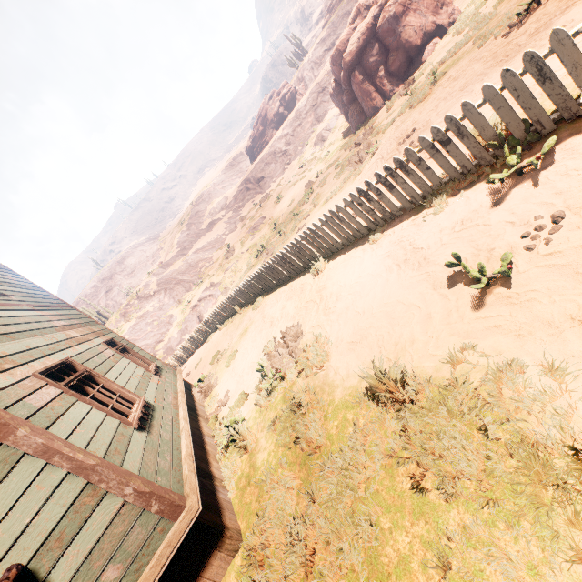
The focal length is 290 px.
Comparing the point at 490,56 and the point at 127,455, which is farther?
the point at 490,56

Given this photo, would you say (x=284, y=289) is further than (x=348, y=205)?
Yes

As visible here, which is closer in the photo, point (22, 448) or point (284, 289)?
point (22, 448)

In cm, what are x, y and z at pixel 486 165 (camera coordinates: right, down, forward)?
(294, -187, 436)

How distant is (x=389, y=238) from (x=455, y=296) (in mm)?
2614

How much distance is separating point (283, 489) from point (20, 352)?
4.22 metres

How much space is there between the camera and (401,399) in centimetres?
292

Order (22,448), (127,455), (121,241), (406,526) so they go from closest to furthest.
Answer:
(406,526) < (22,448) < (127,455) < (121,241)

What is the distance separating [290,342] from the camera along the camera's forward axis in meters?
6.01

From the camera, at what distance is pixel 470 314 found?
3002mm

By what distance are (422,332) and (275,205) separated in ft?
85.9

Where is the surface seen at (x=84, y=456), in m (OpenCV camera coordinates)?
(-2.09, 1.68, 2.94)

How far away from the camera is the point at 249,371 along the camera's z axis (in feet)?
24.7

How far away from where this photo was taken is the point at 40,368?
4.16 m

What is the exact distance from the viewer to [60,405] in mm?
3611

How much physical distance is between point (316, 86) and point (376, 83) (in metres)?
27.5

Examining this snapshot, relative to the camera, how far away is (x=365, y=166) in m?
11.0

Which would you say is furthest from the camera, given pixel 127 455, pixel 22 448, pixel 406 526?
pixel 127 455

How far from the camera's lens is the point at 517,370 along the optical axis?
229 centimetres

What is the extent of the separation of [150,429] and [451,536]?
425 centimetres

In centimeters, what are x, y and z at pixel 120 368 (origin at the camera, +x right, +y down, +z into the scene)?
(-384, 175, 655)

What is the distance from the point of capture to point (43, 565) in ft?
9.07

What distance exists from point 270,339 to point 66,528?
534cm
